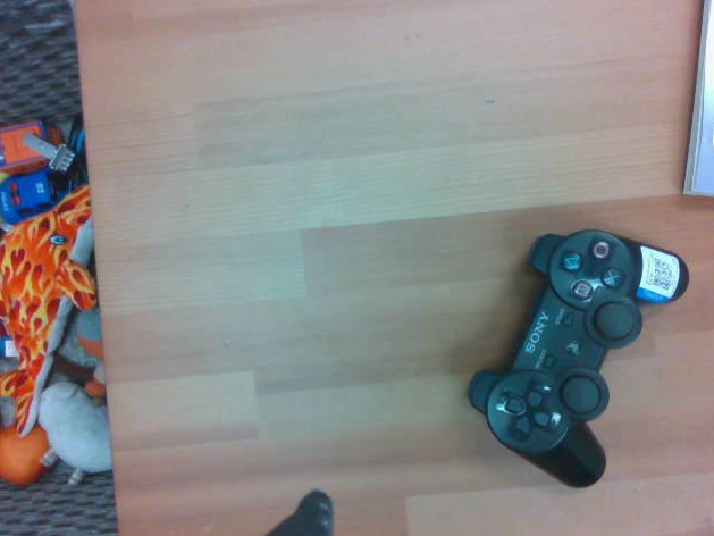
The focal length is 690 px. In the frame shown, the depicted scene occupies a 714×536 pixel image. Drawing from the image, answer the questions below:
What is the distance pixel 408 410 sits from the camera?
0.428 meters

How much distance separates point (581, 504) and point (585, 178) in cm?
19.9

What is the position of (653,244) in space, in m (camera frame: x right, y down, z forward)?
(0.180, -0.014, 0.420)

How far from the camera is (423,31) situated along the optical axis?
42.8 centimetres

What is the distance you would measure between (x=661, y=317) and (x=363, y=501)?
21.4cm

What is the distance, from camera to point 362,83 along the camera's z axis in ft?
1.409

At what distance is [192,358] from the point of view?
1.423 ft

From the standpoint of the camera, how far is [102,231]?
438 mm

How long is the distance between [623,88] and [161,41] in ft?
0.947

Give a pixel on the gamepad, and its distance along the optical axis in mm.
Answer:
[574, 353], 384 mm

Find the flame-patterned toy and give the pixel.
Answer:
[40, 293]

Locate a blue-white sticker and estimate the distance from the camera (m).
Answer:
(657, 276), 0.385 m

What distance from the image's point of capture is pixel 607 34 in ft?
1.400

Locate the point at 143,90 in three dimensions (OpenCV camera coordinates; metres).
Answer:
(-0.135, -0.112, 0.437)

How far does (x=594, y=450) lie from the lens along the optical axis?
394 mm

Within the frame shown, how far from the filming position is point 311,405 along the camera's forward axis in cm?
43.0

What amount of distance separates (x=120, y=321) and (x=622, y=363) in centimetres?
31.1
